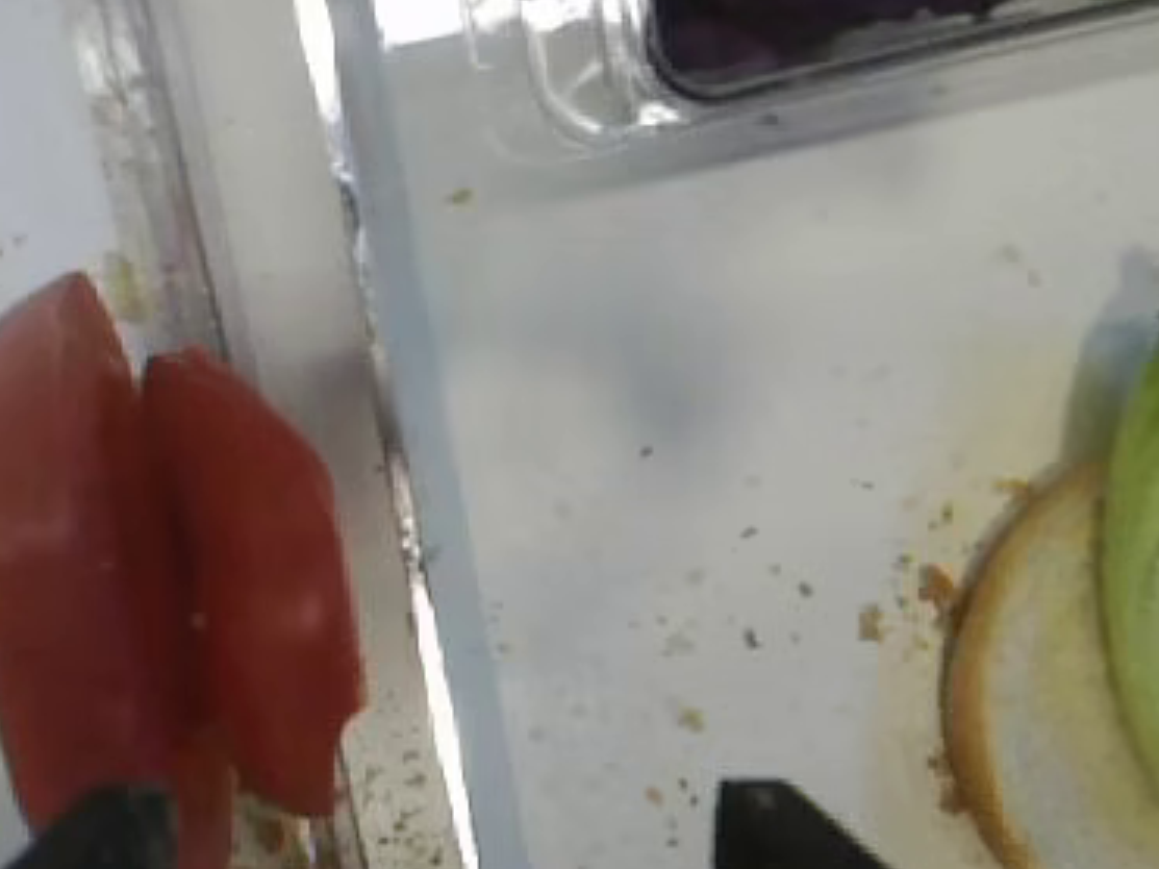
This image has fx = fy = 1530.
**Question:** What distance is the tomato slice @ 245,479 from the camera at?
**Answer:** 17.1 cm

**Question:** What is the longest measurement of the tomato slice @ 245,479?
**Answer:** 5.6 cm

